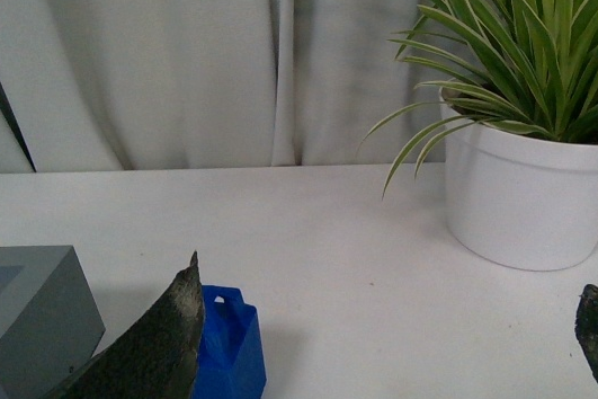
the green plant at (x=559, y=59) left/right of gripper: Right
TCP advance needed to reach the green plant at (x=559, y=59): 24.4cm
